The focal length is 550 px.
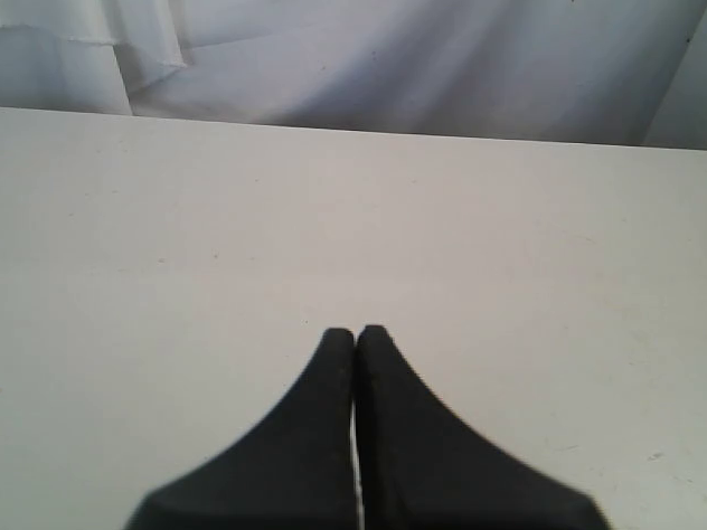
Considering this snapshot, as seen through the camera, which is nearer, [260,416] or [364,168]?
[260,416]

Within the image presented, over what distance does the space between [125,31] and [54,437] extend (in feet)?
2.081

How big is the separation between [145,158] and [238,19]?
298 mm

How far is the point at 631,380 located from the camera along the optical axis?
0.366m

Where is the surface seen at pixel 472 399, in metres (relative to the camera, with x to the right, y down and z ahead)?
(0.073, 0.083, 0.345)

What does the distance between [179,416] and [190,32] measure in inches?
25.17

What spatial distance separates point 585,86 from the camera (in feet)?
2.773

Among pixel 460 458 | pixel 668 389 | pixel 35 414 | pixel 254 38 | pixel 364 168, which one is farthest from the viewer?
pixel 254 38

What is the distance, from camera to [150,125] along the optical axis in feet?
2.187

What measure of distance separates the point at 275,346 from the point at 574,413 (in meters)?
0.192

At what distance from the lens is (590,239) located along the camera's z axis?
502mm

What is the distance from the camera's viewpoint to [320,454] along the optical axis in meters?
0.069

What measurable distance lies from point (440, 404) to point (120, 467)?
267 millimetres

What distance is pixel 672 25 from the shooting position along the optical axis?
780 millimetres

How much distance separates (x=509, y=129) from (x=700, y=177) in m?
0.326

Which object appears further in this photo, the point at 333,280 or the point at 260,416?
the point at 333,280

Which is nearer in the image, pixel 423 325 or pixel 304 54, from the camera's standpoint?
pixel 423 325

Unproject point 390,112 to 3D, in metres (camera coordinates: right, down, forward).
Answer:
(0.059, -0.241, 0.860)

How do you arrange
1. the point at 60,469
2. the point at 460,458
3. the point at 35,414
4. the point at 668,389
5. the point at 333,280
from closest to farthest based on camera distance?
the point at 460,458 < the point at 60,469 < the point at 35,414 < the point at 668,389 < the point at 333,280

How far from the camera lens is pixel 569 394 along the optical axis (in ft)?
1.160

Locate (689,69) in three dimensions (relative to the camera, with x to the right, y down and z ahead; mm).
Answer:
(489, -285, 800)

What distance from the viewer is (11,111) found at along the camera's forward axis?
0.682m

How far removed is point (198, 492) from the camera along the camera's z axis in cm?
5.8
